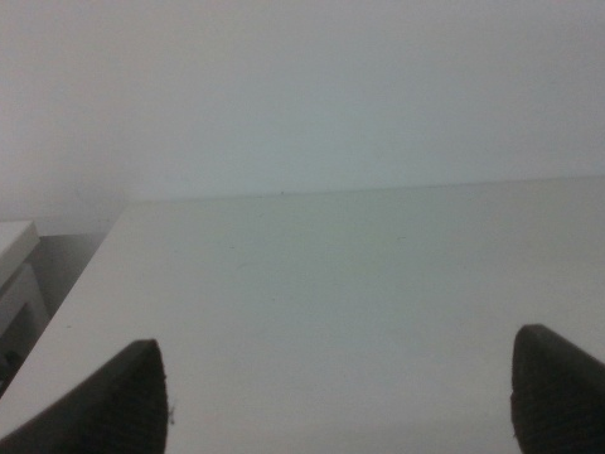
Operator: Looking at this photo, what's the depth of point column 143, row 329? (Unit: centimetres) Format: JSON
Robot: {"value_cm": 42.8}
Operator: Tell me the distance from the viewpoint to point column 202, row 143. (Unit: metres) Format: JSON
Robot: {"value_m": 0.619}
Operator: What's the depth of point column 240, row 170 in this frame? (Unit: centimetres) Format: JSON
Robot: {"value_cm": 63.1}
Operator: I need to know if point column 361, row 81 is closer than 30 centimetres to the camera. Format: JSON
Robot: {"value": false}
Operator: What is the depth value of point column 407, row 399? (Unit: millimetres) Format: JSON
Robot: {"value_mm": 339}
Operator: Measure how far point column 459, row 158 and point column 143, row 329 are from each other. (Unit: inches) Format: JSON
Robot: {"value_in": 14.8}
